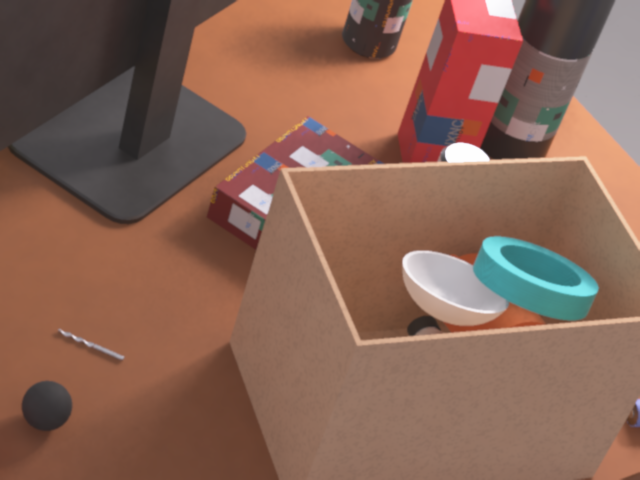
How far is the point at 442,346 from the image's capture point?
4.057 ft

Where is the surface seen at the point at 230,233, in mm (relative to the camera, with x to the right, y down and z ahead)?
(-90, -7, 1582)

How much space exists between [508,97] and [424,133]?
11.5cm

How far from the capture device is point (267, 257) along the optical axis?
137.0 centimetres

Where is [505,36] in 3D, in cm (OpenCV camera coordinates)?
(18.8, -20.6, 159.5)

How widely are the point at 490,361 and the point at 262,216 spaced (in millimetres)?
357

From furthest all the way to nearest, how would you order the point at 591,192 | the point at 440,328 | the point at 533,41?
the point at 533,41
the point at 440,328
the point at 591,192

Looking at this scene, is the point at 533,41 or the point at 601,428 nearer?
the point at 601,428

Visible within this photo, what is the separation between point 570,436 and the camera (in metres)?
1.397

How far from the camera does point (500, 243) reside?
138.9cm

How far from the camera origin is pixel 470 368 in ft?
4.169

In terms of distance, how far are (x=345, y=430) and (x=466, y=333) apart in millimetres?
131

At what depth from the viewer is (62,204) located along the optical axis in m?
1.554

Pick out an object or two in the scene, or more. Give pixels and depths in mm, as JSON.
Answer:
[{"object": "monitor", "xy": [100, 128], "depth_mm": 1634}]

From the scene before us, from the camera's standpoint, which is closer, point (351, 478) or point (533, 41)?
point (351, 478)

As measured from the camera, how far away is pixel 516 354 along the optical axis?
4.190 feet

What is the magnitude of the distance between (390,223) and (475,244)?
10.4 cm

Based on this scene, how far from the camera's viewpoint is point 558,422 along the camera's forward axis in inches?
54.06
